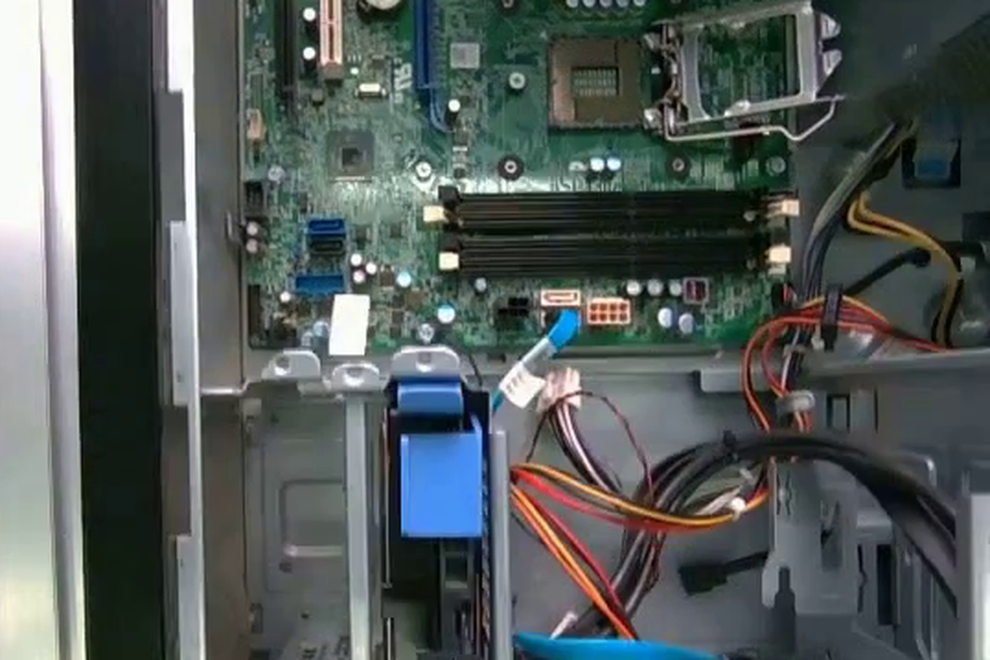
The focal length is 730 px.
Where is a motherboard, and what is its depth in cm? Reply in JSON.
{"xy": [464, 162], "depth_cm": 32.5}
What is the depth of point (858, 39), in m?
0.285
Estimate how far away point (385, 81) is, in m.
0.325
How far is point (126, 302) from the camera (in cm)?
17.0
